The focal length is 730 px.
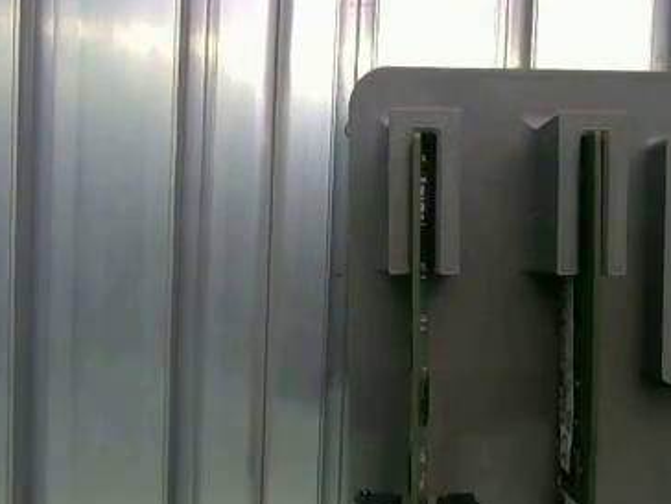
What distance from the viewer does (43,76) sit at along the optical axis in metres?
0.189

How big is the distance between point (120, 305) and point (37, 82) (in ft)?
0.196

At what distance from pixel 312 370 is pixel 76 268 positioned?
65mm

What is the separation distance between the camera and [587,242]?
0.498ft

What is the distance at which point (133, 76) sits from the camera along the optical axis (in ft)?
0.616

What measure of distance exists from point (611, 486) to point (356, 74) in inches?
4.80

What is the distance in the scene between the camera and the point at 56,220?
189mm

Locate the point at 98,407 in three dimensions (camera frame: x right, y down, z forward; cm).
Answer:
(-6.0, 4.0, 18.8)

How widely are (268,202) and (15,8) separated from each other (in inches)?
3.09

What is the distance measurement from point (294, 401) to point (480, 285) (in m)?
0.056

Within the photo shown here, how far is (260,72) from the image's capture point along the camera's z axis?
18.7 centimetres

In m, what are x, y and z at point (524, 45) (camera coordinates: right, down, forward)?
(0.048, -0.053, 0.185)

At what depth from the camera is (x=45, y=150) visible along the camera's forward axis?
189mm

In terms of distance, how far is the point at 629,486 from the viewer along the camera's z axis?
0.174m

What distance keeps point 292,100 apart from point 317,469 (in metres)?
0.094

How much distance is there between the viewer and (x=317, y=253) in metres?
0.186

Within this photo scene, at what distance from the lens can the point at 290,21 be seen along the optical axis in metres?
0.186

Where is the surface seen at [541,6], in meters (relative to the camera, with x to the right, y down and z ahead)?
(0.052, -0.062, 0.183)
